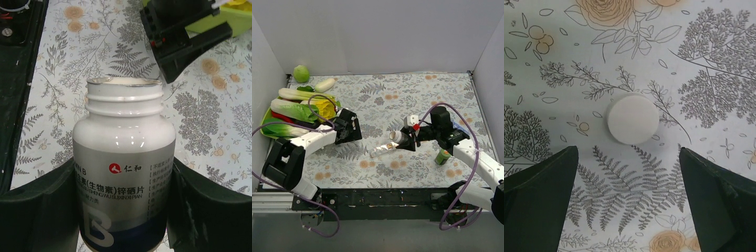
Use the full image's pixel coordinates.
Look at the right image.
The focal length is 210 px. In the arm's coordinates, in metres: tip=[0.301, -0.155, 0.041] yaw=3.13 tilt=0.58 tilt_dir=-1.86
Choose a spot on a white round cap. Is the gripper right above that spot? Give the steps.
White round cap: pixel (632, 119)
Spot straight below the gripper: (624, 141)
Error right in the image ≈ 0.007 m
Error up in the image ≈ 0.018 m
Image right, in the arm's axes = (cos(yaw), sin(yaw)) = (cos(3.13), sin(3.13)) = (-1.000, 0.012)
Image up, in the arm's axes = (-sin(yaw), cos(yaw)) = (-0.012, -1.000)
Move = error right · image right + error up · image up = 0.007 · (-1.000, 0.012) + 0.018 · (-0.012, -1.000) = (-0.007, -0.018) m
New position = tip + move = (0.301, -0.155) + (-0.007, -0.018) = (0.294, -0.173) m
Length of the move = √((-0.007)² + (-0.018)²) = 0.019 m
Lined up (within 0.02 m)? 0.019 < 0.02, so yes
